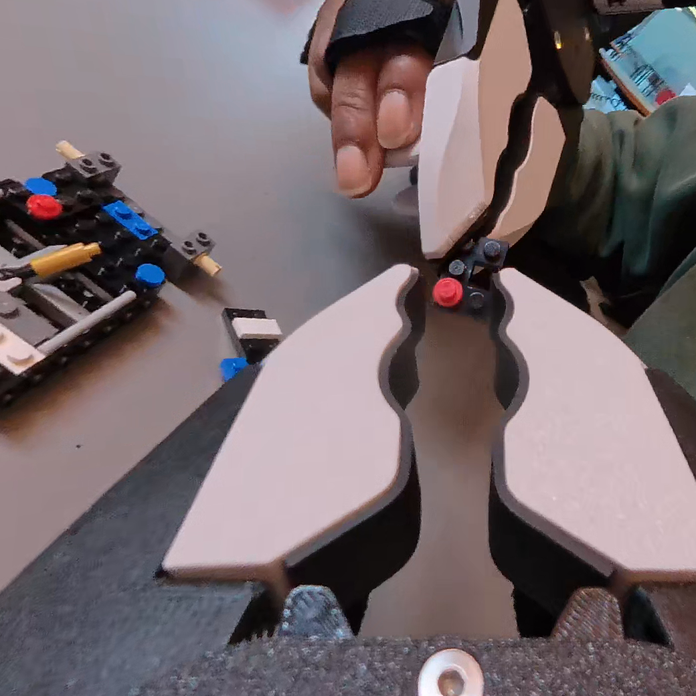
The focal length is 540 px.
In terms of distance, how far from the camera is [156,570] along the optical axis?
6.9 cm

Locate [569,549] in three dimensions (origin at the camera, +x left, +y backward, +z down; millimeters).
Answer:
(-27, -62, 24)

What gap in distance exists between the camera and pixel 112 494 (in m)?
0.079

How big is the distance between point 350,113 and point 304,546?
13.8cm

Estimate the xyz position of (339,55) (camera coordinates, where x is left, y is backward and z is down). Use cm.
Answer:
(0.1, -17.1, -9.4)

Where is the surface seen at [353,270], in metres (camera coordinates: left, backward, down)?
(-0.006, -0.274, -0.040)

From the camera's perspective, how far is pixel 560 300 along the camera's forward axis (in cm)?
10.4

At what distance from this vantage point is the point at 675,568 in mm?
58

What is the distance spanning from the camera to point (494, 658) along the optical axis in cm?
5.1

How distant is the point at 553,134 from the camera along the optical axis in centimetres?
18.6

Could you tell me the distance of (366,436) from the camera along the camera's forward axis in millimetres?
82

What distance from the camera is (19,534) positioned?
144 millimetres

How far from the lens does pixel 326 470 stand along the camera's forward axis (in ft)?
0.253

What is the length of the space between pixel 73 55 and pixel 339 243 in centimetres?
13.4
